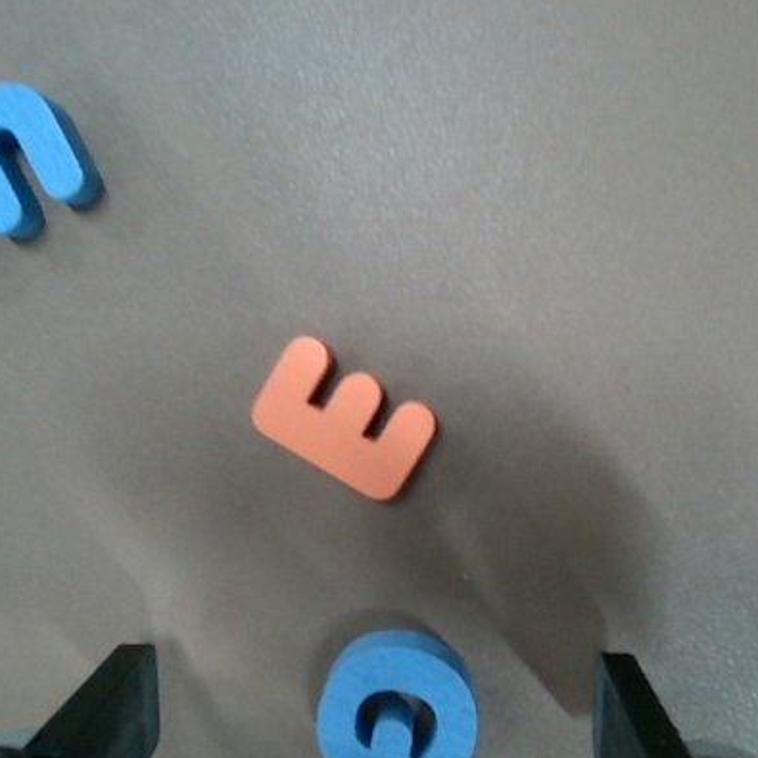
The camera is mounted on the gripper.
Q1. lateral offset of the blue letter located at (398, 710) from the gripper fingers?
A1. 5 millimetres right, roughly.

Q2. So how far away from us is the blue letter located at (398, 710) in this picture?
A2. Its depth is about 148 millimetres.

